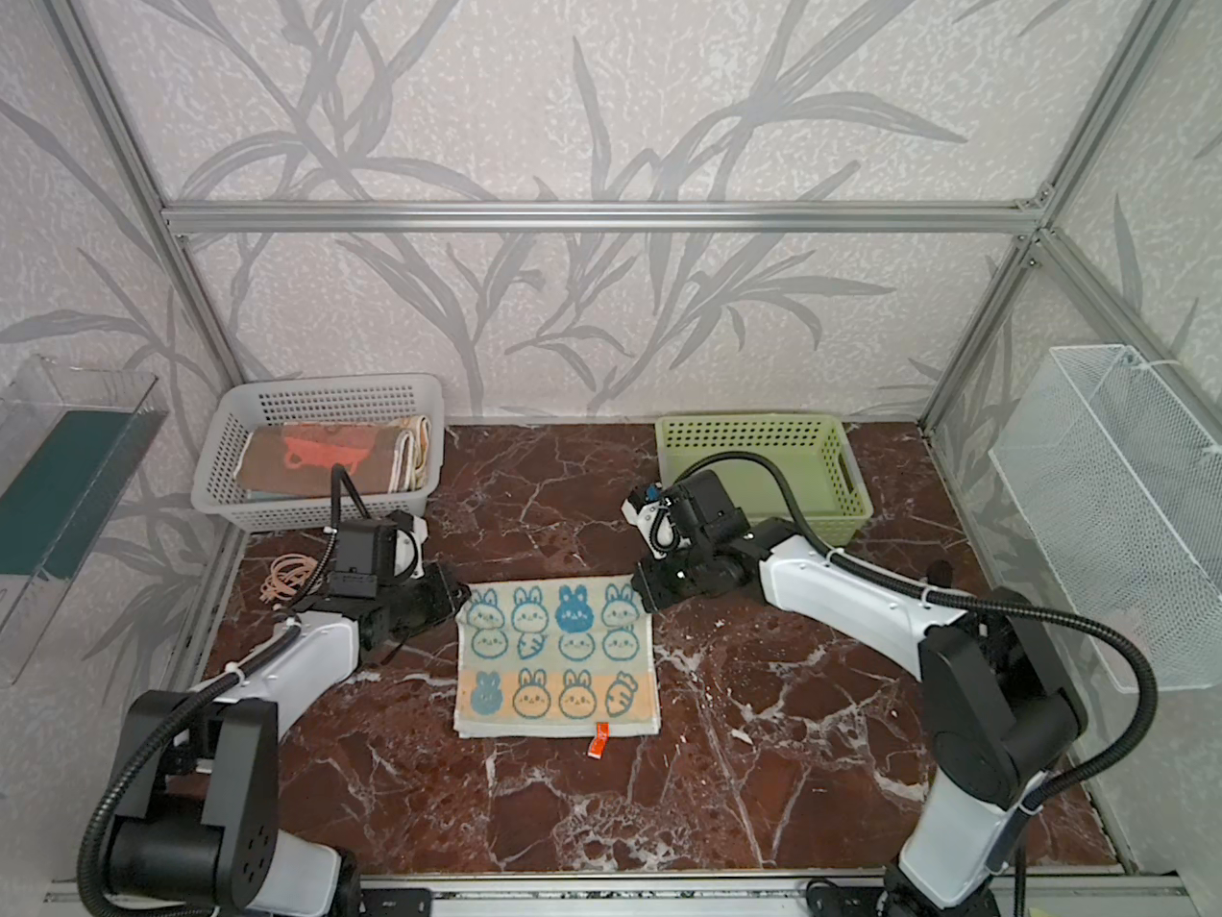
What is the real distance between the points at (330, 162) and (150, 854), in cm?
81.8
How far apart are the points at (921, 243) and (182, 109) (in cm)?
101.6
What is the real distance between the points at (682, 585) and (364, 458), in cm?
56.2
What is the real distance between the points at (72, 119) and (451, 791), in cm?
90.8
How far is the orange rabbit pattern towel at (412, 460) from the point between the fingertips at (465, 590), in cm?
26.9
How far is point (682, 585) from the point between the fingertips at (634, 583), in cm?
13.2
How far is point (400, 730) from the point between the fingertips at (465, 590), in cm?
19.3
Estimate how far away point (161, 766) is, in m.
0.451
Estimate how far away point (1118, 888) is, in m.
0.797
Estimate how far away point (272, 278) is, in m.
1.060
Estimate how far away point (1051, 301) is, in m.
0.997
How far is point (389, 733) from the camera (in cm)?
90.1
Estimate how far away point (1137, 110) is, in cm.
84.3
